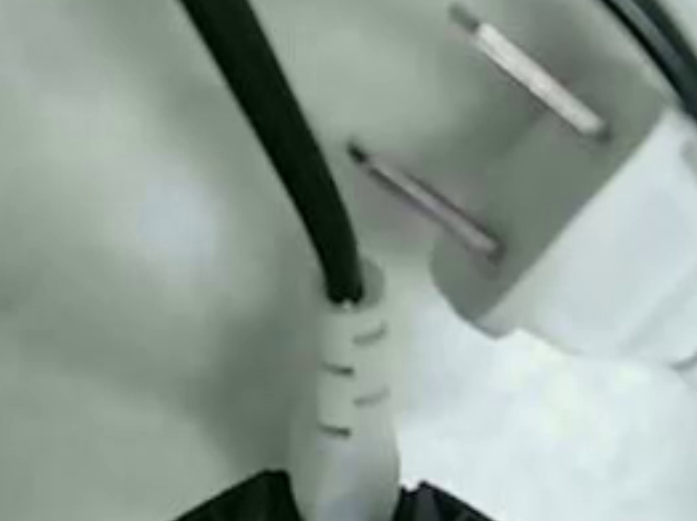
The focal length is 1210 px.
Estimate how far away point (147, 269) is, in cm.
11.7
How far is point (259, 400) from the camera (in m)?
0.126
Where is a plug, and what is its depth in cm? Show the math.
Position in the image: (591, 237)
Edges: (553, 344), (645, 81)
Apparent size = sqrt((645 - 553)**2 + (344 - 81)**2) = 279 px
Real size ~ 2.3 cm
Distance = focal length * real size / apparent size = 1210 * 2.3 / 279 = 10.0 cm
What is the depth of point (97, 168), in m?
0.110
